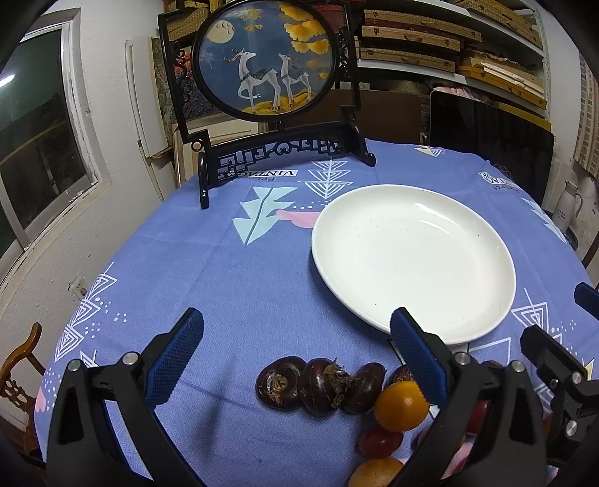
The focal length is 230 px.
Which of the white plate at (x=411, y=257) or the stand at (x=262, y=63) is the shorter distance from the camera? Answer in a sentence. Measured from the camera, the closer of the white plate at (x=411, y=257) and the stand at (x=262, y=63) is the white plate.
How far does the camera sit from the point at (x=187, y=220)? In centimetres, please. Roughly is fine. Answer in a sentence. In this image, the depth of the point at (x=187, y=220) is roughly 37 cm.
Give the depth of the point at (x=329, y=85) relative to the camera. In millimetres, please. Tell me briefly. The depth of the point at (x=329, y=85) is 404 mm.
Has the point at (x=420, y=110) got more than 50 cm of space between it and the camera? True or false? true
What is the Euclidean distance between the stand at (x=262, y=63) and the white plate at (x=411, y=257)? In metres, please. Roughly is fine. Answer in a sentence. Measured point to point, the stand at (x=262, y=63) and the white plate at (x=411, y=257) are 0.43 m apart.
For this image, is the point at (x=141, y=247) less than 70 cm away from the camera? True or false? true
